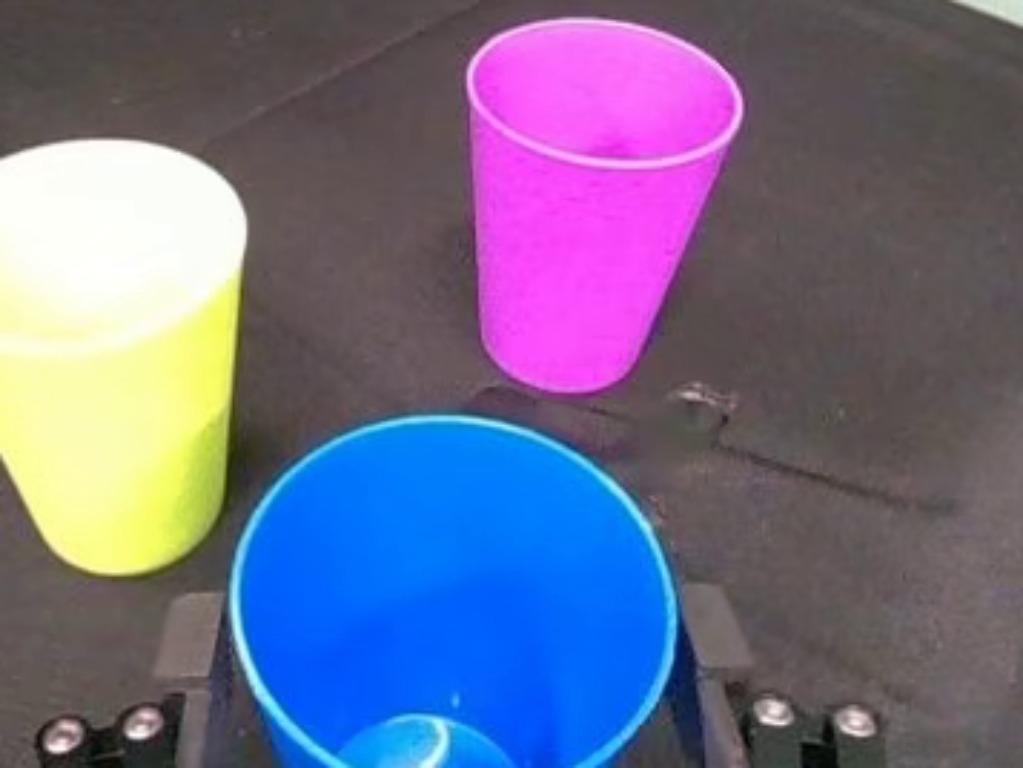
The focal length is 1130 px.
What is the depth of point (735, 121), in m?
0.25
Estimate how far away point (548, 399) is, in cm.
29.9
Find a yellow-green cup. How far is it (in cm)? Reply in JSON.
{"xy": [73, 273], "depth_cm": 24.6}
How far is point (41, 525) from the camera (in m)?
0.25
